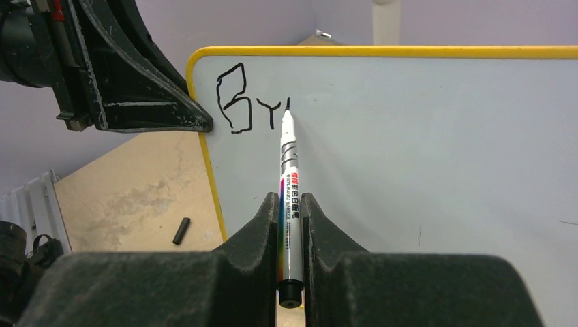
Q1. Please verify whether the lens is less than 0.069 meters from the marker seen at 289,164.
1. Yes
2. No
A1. 2. No

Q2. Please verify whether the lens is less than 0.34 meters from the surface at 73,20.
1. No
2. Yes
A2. 2. Yes

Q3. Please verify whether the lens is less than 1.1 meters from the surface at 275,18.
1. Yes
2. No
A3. 1. Yes

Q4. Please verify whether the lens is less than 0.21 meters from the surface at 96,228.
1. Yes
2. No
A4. 2. No

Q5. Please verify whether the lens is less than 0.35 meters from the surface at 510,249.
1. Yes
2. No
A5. 1. Yes

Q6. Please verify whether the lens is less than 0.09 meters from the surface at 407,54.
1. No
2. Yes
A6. 1. No

